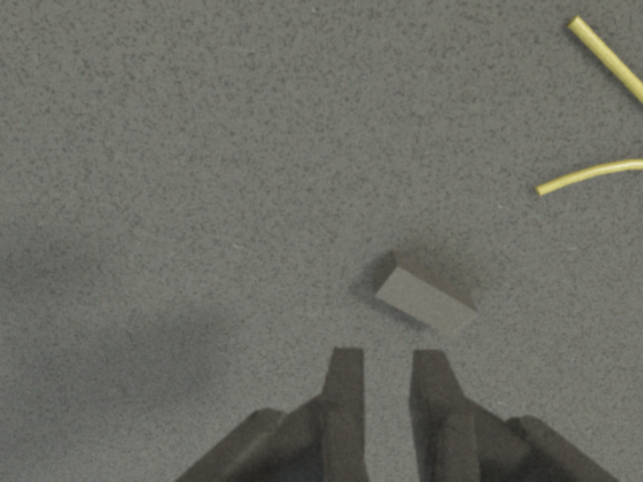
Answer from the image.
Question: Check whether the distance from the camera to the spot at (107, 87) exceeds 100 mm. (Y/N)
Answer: Y

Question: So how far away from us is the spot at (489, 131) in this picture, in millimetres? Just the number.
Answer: 212

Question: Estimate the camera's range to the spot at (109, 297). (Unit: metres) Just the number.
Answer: 0.267

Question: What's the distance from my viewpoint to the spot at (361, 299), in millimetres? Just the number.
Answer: 260

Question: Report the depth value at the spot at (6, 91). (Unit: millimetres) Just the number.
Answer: 216

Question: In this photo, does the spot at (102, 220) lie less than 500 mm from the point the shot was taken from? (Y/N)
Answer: Y

